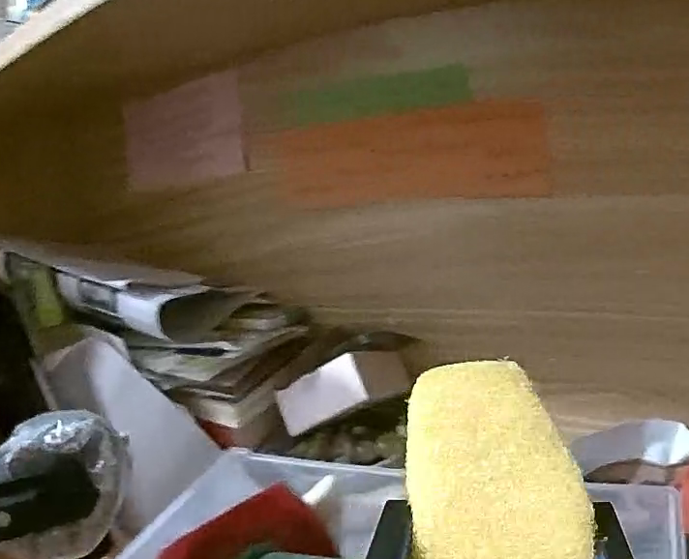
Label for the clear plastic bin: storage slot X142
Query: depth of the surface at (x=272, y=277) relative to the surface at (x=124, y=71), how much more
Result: 3.7 inches.
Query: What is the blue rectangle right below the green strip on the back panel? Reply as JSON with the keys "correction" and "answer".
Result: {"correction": "The rectangle below the green strip is orange, not blue.", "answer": "It looks like a flat orange piece of paper or a sticky note."}
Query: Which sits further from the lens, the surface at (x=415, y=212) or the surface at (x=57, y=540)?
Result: The surface at (x=415, y=212).
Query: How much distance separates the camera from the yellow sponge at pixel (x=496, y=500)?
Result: 4.1 inches.
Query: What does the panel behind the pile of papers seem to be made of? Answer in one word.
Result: Wood
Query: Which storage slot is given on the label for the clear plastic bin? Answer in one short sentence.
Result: The label gives storage slot X142.
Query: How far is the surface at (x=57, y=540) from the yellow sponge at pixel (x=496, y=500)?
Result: 6.0 inches.
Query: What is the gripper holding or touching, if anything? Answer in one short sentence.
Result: The gripper seems to be holding a yellow, sponge-like object.
